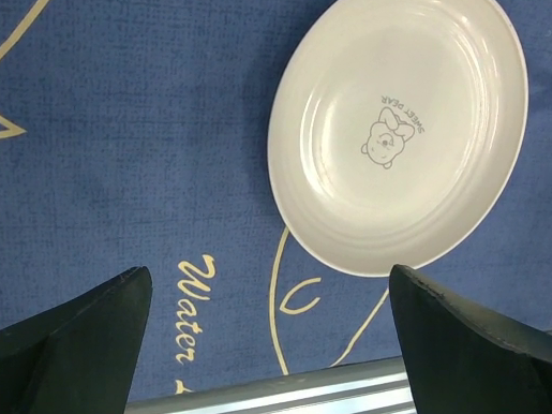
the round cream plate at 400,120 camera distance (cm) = 29.6
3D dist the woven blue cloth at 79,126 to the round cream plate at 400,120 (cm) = 20.7
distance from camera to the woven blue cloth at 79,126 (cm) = 23.0
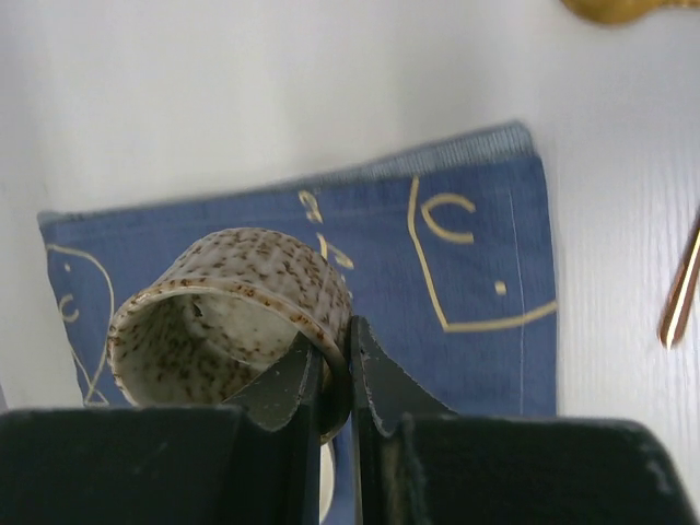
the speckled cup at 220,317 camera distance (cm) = 15.3
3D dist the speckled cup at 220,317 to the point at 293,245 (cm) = 4.3
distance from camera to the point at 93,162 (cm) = 43.1
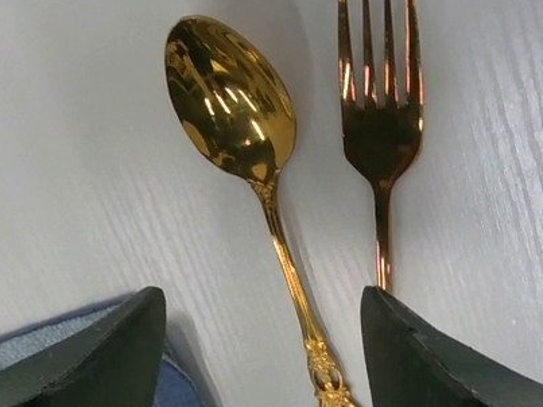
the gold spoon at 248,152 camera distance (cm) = 14.9
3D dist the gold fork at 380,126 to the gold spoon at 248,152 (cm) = 3.9
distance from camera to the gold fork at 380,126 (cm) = 15.3
